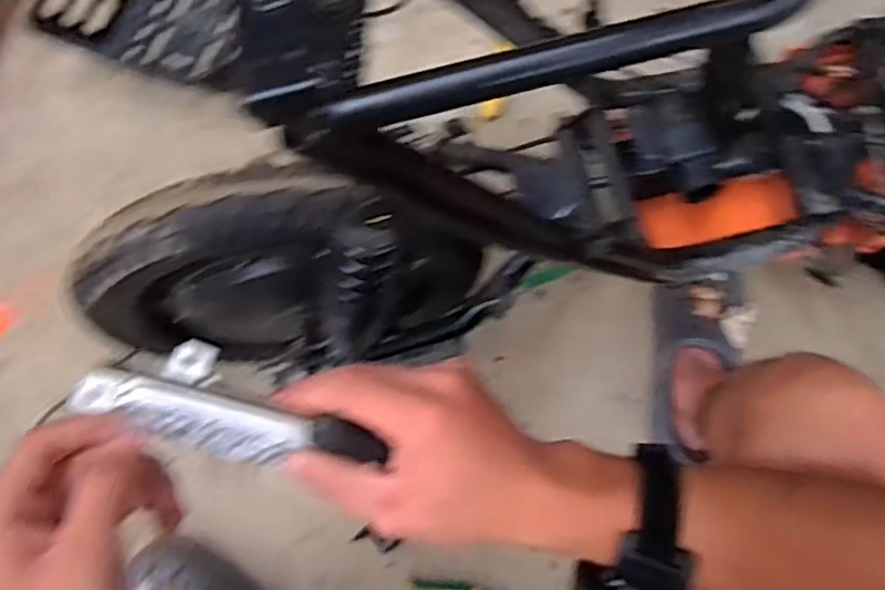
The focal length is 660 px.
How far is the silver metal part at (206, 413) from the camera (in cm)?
32.6
